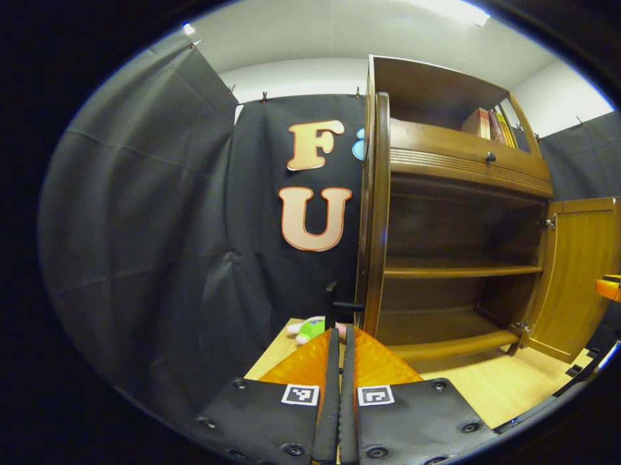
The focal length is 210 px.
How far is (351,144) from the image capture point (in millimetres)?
868

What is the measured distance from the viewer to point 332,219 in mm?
887

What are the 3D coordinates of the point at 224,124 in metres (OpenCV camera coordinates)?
(-0.440, -0.583, 0.810)

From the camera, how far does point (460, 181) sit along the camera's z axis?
34.3 cm

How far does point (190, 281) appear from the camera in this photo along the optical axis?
0.67 metres

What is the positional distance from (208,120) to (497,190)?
1.07 metres

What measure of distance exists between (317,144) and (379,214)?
0.74 metres

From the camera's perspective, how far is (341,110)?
895mm

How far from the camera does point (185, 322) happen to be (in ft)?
2.05

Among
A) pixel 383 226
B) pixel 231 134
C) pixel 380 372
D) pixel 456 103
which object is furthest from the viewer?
pixel 231 134

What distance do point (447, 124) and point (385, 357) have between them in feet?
3.37

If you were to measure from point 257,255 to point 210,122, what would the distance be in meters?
0.74

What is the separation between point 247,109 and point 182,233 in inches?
32.31

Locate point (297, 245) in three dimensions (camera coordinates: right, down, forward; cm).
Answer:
(-6.1, 6.4, 93.0)

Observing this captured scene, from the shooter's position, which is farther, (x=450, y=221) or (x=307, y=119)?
(x=307, y=119)

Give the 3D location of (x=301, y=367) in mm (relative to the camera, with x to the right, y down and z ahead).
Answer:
(-8, 80, 87)

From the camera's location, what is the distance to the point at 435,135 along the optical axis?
351 mm

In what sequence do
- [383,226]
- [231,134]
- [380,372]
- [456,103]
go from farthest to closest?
[231,134] → [456,103] → [383,226] → [380,372]

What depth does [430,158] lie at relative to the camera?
0.35m

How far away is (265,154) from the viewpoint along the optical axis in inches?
37.12

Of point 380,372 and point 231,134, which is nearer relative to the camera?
point 380,372

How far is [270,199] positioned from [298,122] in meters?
0.47

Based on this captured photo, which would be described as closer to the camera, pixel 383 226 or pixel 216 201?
pixel 383 226
